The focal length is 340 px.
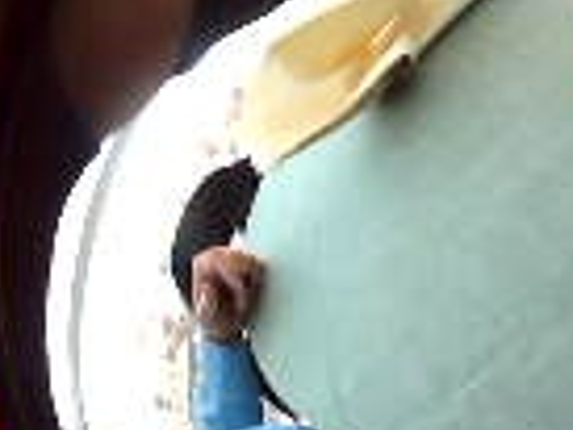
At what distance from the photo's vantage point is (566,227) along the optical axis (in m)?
0.114

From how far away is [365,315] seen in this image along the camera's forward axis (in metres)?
0.201

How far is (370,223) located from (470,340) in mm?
125

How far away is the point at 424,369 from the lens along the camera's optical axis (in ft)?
0.479

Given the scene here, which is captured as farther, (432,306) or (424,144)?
(424,144)

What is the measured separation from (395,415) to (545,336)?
3.39 inches

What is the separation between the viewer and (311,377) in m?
0.221

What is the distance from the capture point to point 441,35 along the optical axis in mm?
353

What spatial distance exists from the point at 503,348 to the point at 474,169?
0.114 metres

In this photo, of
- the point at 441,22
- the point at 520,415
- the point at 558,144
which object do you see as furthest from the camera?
the point at 441,22

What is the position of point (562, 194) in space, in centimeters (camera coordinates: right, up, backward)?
(12.6, 1.1, -12.3)

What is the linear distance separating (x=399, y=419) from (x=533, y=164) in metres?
0.153

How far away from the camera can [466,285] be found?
0.148 m

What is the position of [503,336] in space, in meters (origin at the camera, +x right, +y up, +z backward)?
(0.085, -0.053, -0.118)

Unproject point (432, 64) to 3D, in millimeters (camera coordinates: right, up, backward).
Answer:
(133, 157, -316)

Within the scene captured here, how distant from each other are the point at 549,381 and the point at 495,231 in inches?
3.23

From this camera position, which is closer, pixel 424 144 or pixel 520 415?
pixel 520 415

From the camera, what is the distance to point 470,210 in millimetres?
170

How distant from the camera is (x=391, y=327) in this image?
0.178m

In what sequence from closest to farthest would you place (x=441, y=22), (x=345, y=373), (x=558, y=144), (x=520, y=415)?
(x=520, y=415) → (x=558, y=144) → (x=345, y=373) → (x=441, y=22)

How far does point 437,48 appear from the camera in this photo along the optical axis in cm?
33.7

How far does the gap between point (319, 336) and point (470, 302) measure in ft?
0.389

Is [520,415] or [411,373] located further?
[411,373]
